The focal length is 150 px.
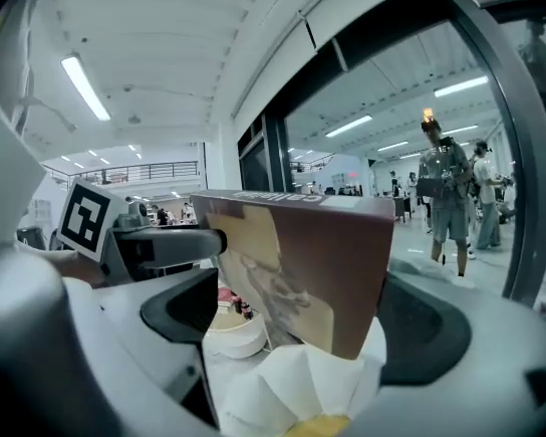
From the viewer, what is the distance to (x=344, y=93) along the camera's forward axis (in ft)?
6.187

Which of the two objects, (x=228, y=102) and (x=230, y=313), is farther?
(x=228, y=102)

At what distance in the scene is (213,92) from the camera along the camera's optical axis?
69.09 inches

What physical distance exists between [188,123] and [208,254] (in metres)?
3.394

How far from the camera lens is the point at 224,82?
1.421 meters

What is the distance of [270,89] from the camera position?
3.486 feet

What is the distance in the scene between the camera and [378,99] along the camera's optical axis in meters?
1.919

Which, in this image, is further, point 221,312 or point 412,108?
point 412,108

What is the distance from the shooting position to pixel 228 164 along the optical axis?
6.840ft

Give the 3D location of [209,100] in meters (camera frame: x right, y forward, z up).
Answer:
(-1.083, 1.928, 1.822)

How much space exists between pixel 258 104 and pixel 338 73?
2.759 ft

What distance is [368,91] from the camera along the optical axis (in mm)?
1742

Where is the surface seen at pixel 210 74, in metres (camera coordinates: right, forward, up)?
(-0.876, 1.379, 1.777)

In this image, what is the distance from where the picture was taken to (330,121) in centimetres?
290.8

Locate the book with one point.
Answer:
(305, 262)

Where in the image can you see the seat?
(289,389)

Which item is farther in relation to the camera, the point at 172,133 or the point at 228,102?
the point at 172,133

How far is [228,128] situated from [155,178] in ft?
22.084

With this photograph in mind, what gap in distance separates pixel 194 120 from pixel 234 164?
1.453m
